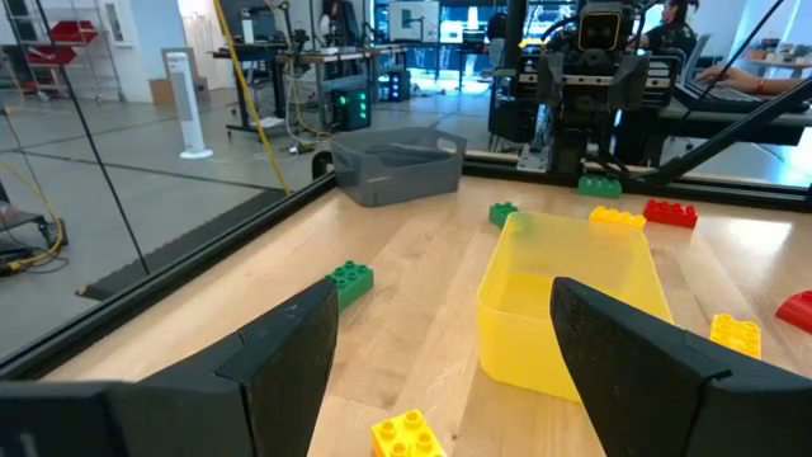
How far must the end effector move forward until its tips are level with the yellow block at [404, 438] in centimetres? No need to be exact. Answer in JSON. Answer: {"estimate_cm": 8}
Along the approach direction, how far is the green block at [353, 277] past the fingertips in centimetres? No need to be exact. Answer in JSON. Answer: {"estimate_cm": 26}
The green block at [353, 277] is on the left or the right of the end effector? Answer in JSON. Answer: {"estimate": "left"}
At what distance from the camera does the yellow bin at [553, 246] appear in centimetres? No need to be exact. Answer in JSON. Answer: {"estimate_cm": 41}
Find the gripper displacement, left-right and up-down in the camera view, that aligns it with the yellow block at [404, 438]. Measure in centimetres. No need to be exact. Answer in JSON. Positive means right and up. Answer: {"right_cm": -1, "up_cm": -13}
